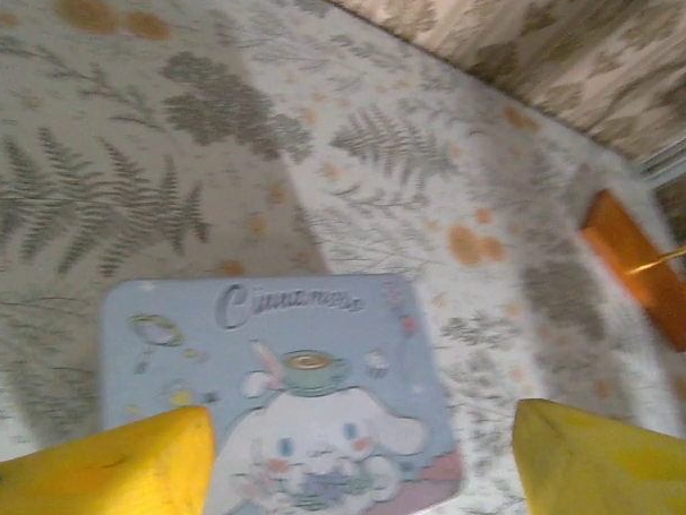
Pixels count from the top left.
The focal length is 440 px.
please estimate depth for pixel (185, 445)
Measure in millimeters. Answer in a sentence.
The depth of pixel (185, 445) is 82 millimeters.
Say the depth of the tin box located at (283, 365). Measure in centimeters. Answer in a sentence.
The camera sees the tin box located at (283, 365) at a depth of 21.3 centimeters.
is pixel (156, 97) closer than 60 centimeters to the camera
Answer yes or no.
yes
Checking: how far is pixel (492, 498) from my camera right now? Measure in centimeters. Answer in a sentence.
The depth of pixel (492, 498) is 33.0 centimeters.
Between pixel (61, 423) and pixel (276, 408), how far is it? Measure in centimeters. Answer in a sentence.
The direct distance between pixel (276, 408) and pixel (61, 423) works out to 11.4 centimeters.
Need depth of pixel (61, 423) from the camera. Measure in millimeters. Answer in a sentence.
The camera is separated from pixel (61, 423) by 222 millimeters.
